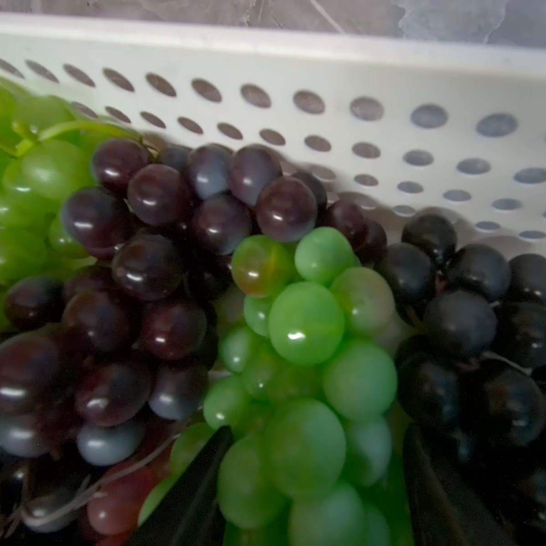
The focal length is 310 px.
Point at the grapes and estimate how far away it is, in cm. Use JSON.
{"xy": [306, 321], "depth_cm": 7.9}
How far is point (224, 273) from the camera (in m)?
0.110
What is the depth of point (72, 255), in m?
0.127
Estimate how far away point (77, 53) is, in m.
0.090
